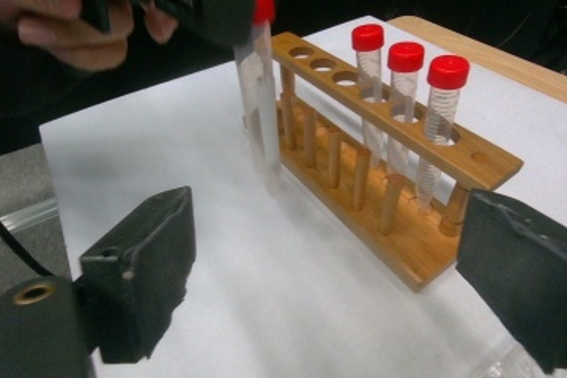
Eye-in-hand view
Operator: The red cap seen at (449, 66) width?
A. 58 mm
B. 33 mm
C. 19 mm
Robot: C
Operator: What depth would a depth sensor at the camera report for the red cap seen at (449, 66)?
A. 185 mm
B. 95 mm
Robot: A
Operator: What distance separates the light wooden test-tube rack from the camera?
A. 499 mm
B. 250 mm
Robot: B
